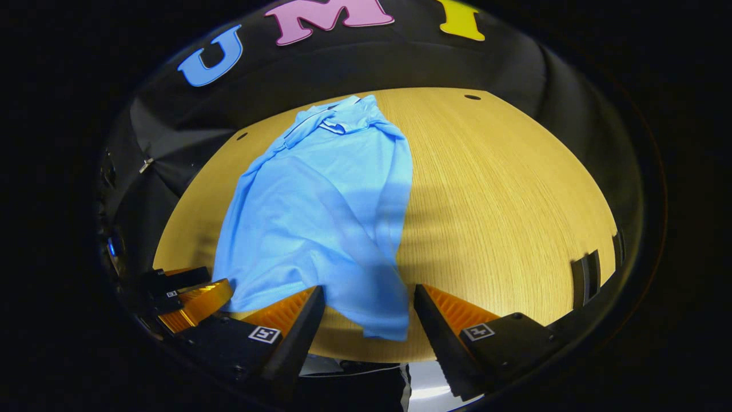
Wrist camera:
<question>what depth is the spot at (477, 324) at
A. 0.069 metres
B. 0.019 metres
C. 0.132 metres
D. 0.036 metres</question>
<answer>A</answer>
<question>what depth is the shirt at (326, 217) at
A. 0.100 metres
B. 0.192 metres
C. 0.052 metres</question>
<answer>B</answer>
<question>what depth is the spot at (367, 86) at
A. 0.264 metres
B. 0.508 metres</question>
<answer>B</answer>
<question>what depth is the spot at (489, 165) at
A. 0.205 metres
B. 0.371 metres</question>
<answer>A</answer>
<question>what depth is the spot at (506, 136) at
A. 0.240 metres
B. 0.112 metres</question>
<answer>A</answer>
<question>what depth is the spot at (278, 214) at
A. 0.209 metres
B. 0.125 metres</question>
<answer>A</answer>
